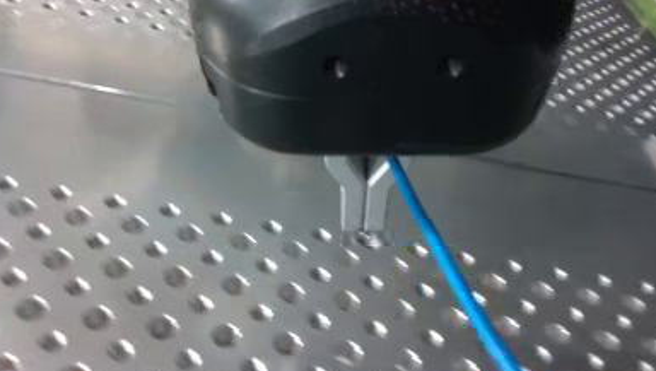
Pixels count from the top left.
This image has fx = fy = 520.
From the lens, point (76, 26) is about 285 millimetres away.
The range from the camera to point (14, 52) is 257 millimetres.
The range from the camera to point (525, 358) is 183 millimetres.
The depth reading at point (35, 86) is 241 millimetres.
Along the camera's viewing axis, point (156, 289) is 175 millimetres out.
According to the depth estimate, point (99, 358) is 154 millimetres from the camera.
